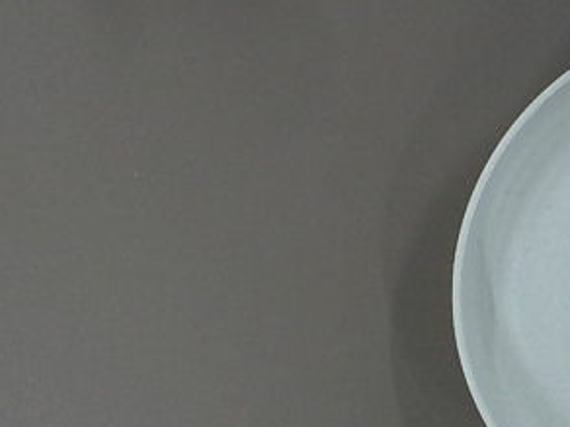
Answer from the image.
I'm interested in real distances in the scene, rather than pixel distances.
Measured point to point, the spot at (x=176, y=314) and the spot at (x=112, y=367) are 3.4 cm apart.
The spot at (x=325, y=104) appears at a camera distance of 35.2 cm.
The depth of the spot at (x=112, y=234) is 36.0 cm.
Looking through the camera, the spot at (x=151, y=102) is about 35.5 cm away.
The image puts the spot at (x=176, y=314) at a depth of 36.1 cm.
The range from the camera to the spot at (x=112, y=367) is 36.4 cm.
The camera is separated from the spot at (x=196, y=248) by 35.8 cm.
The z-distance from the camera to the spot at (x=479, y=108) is 34.9 cm.
